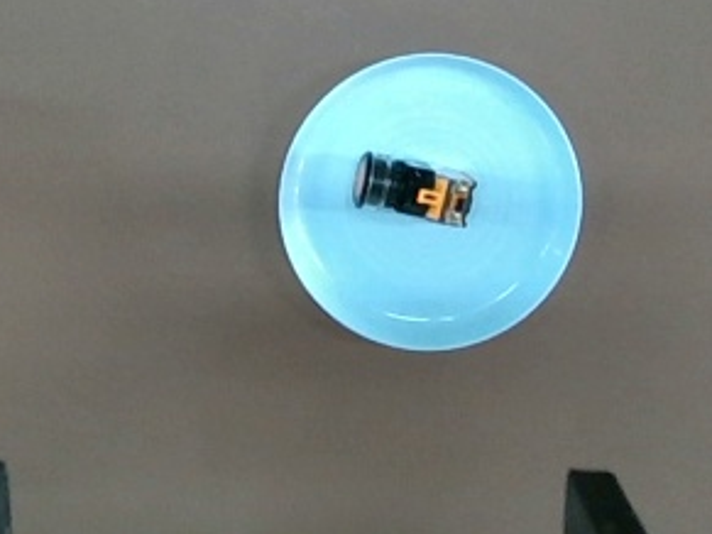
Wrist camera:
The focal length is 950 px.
* **depth of the surface at column 402, row 353:** 62.3 centimetres
* **depth of the surface at column 683, row 23:** 57.5 centimetres
* **depth of the surface at column 375, row 302:** 59.7 centimetres
* **depth of the surface at column 172, row 135:** 58.8 centimetres
* **depth of the surface at column 368, row 439:** 63.7 centimetres
